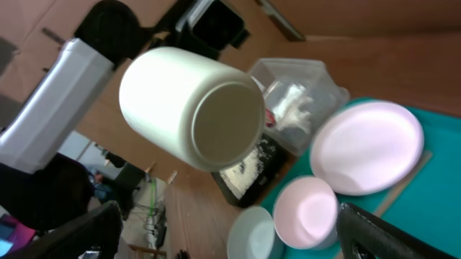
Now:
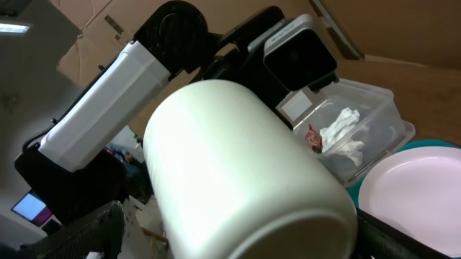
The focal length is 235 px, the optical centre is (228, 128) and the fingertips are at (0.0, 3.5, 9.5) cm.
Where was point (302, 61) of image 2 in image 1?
[219, 25]
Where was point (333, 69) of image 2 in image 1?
[242, 27]
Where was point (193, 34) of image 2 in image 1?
[126, 25]
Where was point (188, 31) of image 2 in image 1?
[122, 23]
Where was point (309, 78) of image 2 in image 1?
[226, 36]
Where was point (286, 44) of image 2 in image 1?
[204, 15]
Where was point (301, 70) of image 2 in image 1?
[220, 32]
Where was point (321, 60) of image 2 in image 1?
[233, 21]
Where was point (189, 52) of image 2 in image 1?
[127, 42]
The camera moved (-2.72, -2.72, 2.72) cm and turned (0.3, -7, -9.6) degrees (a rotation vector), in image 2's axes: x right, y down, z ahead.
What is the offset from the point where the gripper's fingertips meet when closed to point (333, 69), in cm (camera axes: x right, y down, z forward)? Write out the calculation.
In image 1: (242, 27)
Lens distortion: small
With the camera's turn undone = (242, 27) rotated by (-0.3, 7, 9.6) degrees = (288, 33)
Parallax in x = 288 - 333 = -45 px
Pixels from centre = 288 - 228 = 60 px
Depth = (focal length * move right - pixels from centre * move ahead) / parallax = (235 * (-2.72) - 60 * 2.72) / (-45) = (-639.2 - 163.2) / (-45) = -802.4 / (-45) = 17.8 cm
Right of the camera = (x - centre x) * depth / focal length = (333 - 228) * 17.8 / 235 = 8.0 cm
Down from the camera = (y - centre y) * depth / focal length = (69 - 128) * 17.8 / 235 = -4.5 cm
Offset = (right, down, depth) - fingertips = (8.0, -4.5, 17.8) - (0.0, 3.5, 9.5) = (8.0, -8.0, 8.3) cm
Between the fingers? no
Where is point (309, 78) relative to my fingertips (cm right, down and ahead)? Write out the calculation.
In image 1: (226, 36)
Lens distortion: small
With the camera's turn undone = (226, 36) rotated by (-0.3, 7, 9.6) degrees = (270, 40)
Parallax in x = 270 - 309 = -39 px
Pixels from centre = 270 - 228 = 42 px
Depth = (focal length * move right - pixels from centre * move ahead) / parallax = (235 * (-2.72) - 42 * 2.72) / (-39) = (-639.2 - 114.24) / (-39) = -753.44 / (-39) = 19.3 cm
Right of the camera = (x - centre x) * depth / focal length = (309 - 228) * 19.3 / 235 = 6.7 cm
Down from the camera = (y - centre y) * depth / focal length = (78 - 128) * 19.3 / 235 = -4.1 cm
Offset = (right, down, depth) - fingertips = (6.7, -4.1, 19.3) - (0.0, 3.5, 9.5) = (6.7, -7.6, 9.8) cm
Between the fingers? no
